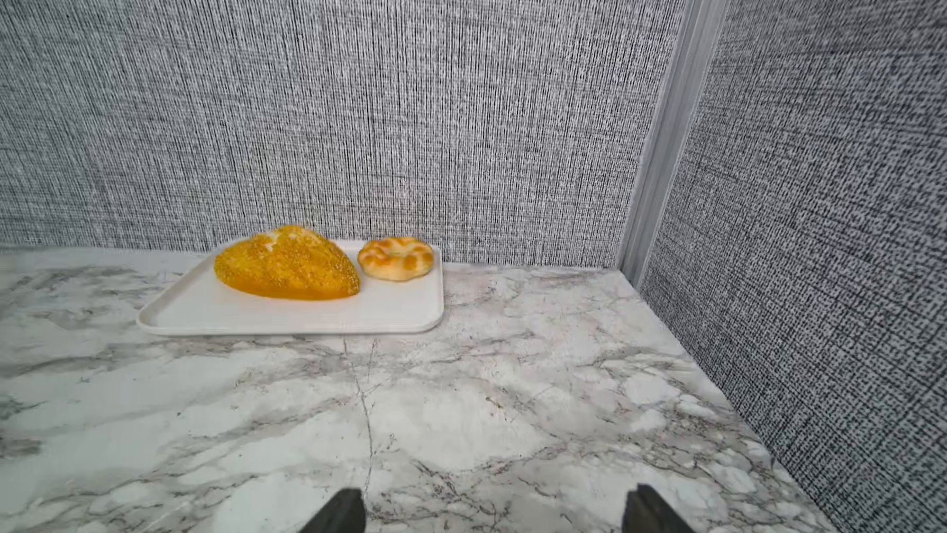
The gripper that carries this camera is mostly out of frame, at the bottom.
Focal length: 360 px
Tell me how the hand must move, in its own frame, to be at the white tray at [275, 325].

238 mm left; 98 mm down; 270 mm forward

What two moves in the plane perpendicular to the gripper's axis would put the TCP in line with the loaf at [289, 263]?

239 mm left; 52 mm down

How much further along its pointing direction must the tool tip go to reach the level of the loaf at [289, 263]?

322 mm

